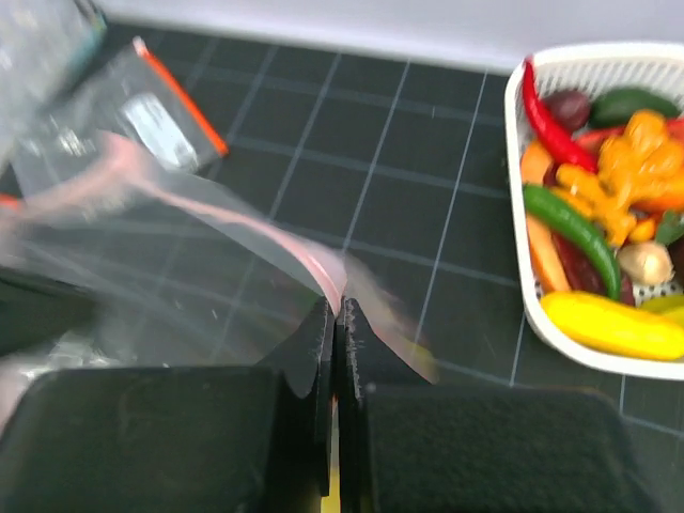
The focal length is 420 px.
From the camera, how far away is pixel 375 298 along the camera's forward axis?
0.477 m

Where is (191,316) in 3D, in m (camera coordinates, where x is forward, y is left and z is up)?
(0.481, 0.175, -0.070)

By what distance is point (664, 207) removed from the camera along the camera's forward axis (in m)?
0.420

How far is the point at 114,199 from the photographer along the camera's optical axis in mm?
544

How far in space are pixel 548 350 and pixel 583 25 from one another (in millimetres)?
400

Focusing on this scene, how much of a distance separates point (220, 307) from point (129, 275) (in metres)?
0.123

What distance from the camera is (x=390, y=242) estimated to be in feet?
1.643

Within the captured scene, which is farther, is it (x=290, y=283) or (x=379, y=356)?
(x=290, y=283)

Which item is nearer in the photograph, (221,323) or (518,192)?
(518,192)

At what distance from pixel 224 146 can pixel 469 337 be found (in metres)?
0.396

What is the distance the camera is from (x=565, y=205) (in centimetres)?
42.4

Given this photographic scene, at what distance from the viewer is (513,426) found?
0.031 m

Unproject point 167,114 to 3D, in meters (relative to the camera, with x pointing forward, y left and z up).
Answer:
(0.591, 0.251, 0.200)

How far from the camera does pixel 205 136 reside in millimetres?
572

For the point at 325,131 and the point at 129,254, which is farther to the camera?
the point at 325,131

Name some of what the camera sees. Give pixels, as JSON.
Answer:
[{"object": "zipper strip", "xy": [305, 254]}]

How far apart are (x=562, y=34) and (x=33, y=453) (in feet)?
2.156

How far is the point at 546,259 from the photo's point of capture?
434mm
